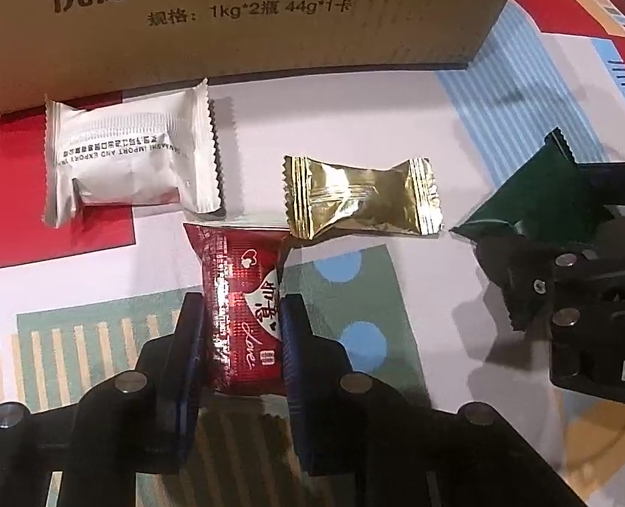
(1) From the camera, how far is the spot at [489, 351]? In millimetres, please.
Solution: ~141 mm
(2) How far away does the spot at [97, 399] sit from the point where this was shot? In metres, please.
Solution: ~0.069 m
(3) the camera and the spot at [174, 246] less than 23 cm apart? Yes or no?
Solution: yes
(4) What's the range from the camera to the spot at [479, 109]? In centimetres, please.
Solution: ~17.8 cm
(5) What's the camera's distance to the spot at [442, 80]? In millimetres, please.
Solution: ~179 mm
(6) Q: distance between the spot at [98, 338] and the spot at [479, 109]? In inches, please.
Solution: ~7.4 in
